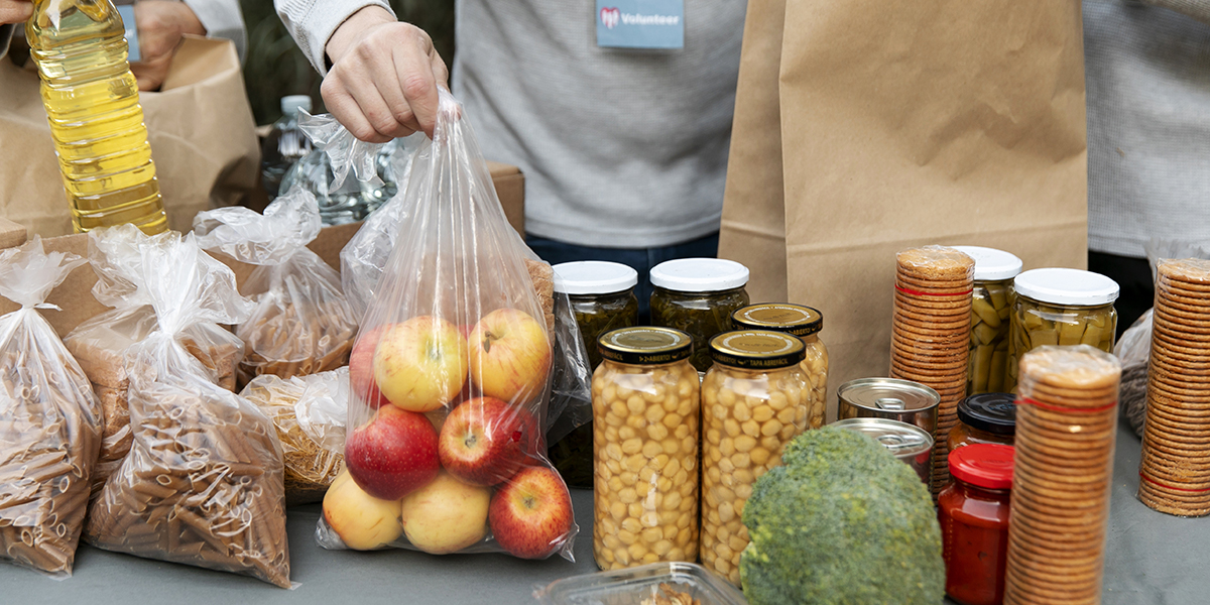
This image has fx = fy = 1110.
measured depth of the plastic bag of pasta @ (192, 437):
79 centimetres.
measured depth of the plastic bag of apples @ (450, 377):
78 centimetres.
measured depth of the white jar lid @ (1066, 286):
85 centimetres.
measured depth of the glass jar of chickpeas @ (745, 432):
74 centimetres.
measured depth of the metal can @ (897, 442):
74 centimetres.
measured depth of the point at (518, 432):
79 centimetres.
